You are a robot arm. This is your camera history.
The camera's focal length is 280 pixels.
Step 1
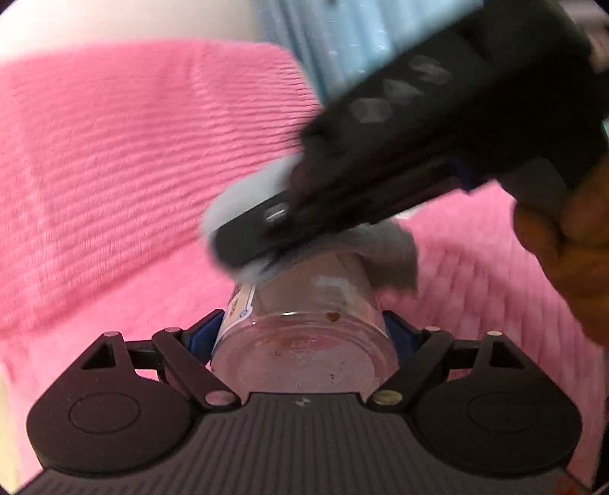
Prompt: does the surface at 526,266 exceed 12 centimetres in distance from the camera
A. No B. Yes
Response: B

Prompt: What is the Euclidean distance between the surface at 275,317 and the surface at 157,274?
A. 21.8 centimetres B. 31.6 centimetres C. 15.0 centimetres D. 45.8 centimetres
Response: B

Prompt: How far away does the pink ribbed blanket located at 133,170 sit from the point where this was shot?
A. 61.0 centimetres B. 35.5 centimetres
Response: B

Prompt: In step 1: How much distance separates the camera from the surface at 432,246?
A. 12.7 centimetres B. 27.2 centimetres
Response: B

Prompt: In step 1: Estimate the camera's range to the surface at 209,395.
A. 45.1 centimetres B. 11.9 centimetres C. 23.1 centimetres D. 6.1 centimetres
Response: D

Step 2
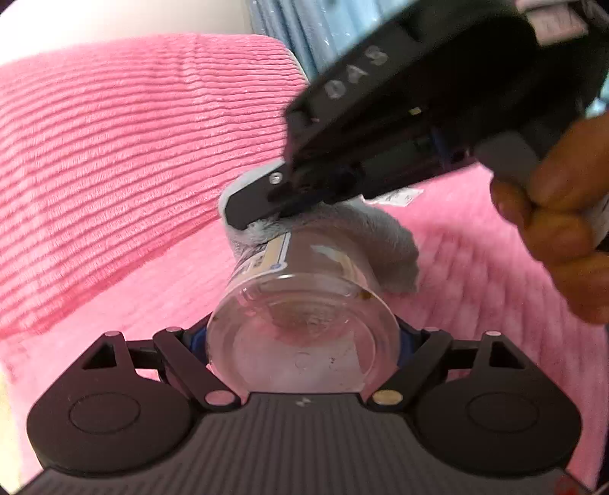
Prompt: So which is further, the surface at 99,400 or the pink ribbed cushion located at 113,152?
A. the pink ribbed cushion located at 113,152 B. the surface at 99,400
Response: A

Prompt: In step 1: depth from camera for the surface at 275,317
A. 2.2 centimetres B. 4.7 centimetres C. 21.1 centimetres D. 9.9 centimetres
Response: D

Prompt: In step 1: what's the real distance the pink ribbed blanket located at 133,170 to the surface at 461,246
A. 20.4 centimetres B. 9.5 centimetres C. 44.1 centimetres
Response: C

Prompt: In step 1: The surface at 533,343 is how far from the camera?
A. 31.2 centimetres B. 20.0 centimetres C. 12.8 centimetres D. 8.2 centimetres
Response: C

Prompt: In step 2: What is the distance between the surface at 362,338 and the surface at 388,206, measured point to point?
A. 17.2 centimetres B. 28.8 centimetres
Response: B

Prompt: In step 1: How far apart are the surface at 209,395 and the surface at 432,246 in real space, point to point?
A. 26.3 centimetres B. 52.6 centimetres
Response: A

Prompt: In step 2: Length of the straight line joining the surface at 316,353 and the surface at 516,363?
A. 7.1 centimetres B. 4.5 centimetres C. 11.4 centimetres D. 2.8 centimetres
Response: A

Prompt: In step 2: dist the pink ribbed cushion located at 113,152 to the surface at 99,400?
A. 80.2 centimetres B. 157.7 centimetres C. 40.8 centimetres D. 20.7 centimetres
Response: C

